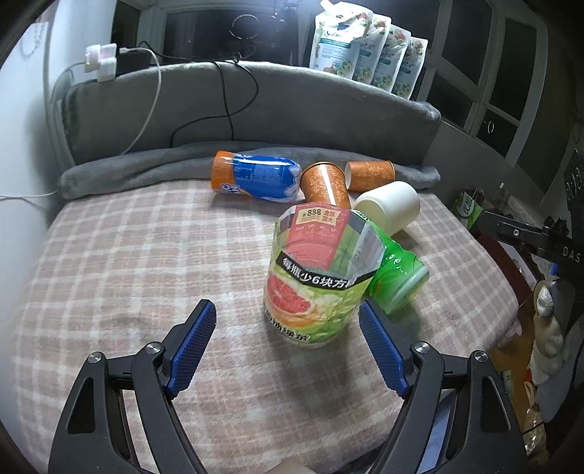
What's the camera depth reading for pixel (x=442, y=238)?
[1] 35.3 cm
[2] 17.0 cm
[1]

What's the camera depth reading for pixel (x=141, y=113)?
[1] 15.3 cm
[2] 27.1 cm
[2]

What's the camera depth reading for pixel (x=231, y=286)?
[1] 13.0 cm
[2] 38.4 cm
[3] 7.6 cm
[4] 22.3 cm
[4]

What's the camera depth reading for pixel (x=376, y=210)?
[1] 46.7 cm
[2] 15.9 cm
[3] 27.3 cm
[3]

What's the camera depth reading for pixel (x=298, y=423)?
[1] 9.3 cm
[2] 13.6 cm
[2]

